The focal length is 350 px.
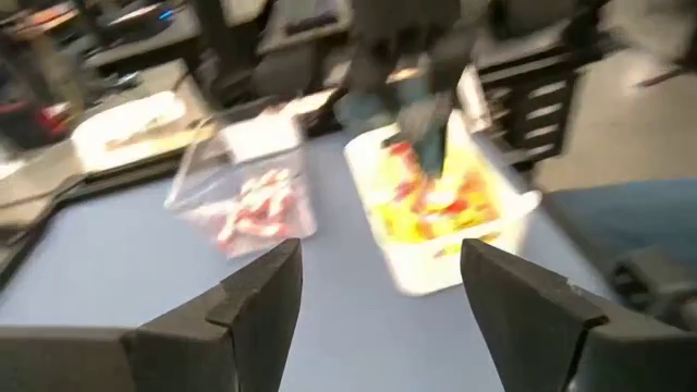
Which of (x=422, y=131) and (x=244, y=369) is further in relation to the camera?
(x=422, y=131)

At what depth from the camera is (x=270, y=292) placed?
7.6cm

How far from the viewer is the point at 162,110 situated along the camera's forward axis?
155.3 centimetres

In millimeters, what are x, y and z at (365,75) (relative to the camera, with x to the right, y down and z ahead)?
(9, -76, 217)

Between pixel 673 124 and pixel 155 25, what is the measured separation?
2.165 metres

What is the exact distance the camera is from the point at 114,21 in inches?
35.70

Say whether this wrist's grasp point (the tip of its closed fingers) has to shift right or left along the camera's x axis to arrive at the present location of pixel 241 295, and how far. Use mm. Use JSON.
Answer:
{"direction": "left", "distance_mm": 32}

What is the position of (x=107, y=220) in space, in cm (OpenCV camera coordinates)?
(-40.2, 3.4, 57.7)

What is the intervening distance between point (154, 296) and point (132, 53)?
750 mm

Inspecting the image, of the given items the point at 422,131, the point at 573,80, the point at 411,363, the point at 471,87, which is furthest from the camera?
the point at 573,80

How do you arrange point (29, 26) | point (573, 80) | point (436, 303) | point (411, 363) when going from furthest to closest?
point (29, 26) → point (573, 80) → point (436, 303) → point (411, 363)

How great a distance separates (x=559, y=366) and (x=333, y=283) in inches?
12.74

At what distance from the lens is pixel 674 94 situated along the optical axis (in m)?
1.827

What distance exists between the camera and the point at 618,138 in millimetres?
1663

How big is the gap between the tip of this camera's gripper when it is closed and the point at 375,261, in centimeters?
28.2

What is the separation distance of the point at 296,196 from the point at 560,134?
52.3 cm

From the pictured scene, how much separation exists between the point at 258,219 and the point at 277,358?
0.401 metres

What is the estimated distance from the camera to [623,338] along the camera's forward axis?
0.052 meters

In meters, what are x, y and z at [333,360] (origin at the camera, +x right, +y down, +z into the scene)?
(-0.016, 0.144, 0.315)

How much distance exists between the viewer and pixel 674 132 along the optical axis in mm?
1608

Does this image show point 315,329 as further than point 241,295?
Yes

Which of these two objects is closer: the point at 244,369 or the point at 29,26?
the point at 244,369

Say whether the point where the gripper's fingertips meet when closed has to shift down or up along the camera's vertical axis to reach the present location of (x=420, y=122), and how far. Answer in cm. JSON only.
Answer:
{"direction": "up", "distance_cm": 6.9}

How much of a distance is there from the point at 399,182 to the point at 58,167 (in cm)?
362.0

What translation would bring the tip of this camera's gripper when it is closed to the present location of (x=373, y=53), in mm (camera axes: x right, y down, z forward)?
(3, -108, 105)

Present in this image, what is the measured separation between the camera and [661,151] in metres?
1.536

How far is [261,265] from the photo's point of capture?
0.280ft
